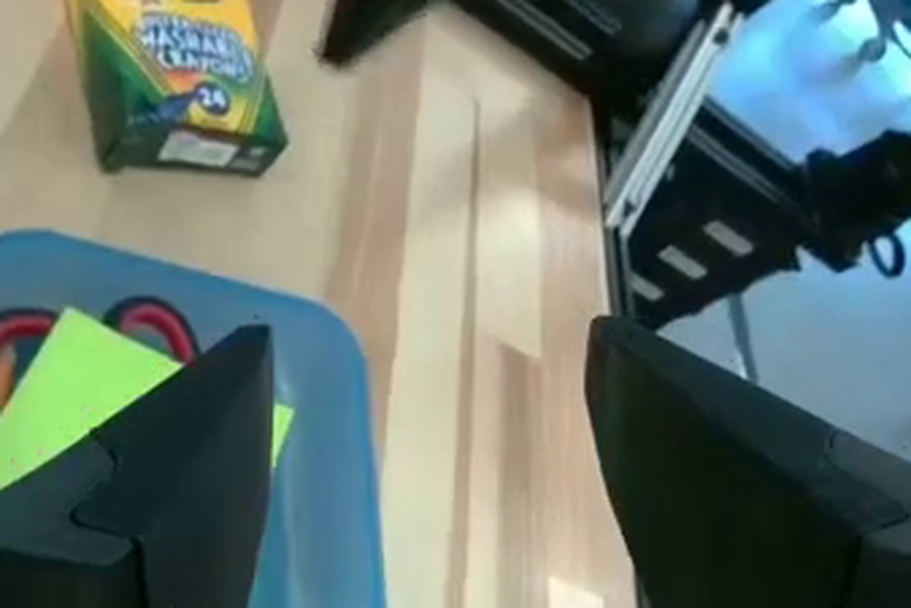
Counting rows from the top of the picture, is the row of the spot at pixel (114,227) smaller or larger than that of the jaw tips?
The row number is smaller for the spot at pixel (114,227).

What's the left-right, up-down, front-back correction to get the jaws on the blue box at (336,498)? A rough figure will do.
The displacement from the fingertips to the blue box at (336,498) in the end-effector frame is 2 cm to the left, 15 cm down and 17 cm forward.

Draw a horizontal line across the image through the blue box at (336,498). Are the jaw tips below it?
No.

